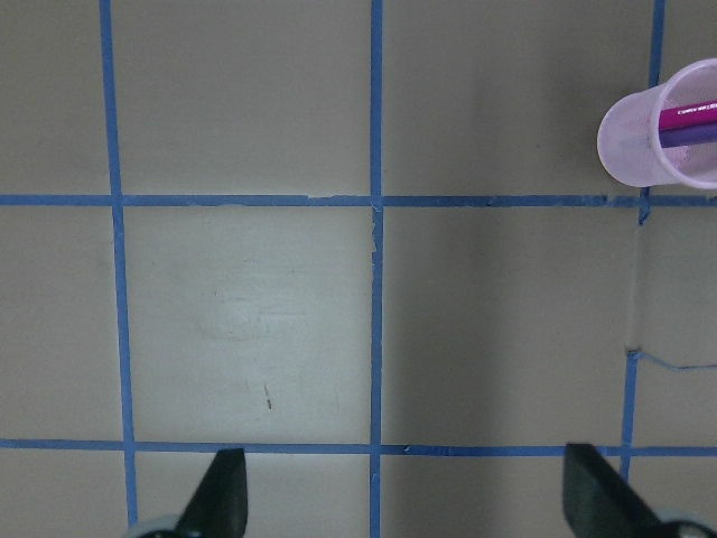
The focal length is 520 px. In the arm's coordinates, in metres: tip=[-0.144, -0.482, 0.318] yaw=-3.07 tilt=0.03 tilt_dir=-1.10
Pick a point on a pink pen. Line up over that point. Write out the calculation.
Pink pen: pixel (700, 112)
Where the gripper would land: (382, 302)
Error right in the image ≈ 0.241 m
Error up in the image ≈ 0.152 m
Image right, in the arm's axes = (cos(yaw), sin(yaw)) = (cos(-3.07), sin(-3.07)) = (-0.997, -0.072)
Image up, in the arm's axes = (-sin(yaw), cos(yaw)) = (0.072, -0.997)
Move = error right × image right + error up × image up = 0.241 × (-0.997, -0.072) + 0.152 × (0.072, -0.997) = (-0.229, -0.169) m
Goal = tip + move = (-0.144, -0.482) + (-0.229, -0.169) = (-0.373, -0.651) m
Distance to move = √((-0.229)² + (-0.169)²) = 0.285 m
Already lined up (within 0.02 m)? 0.285 ≥ 0.02, so no
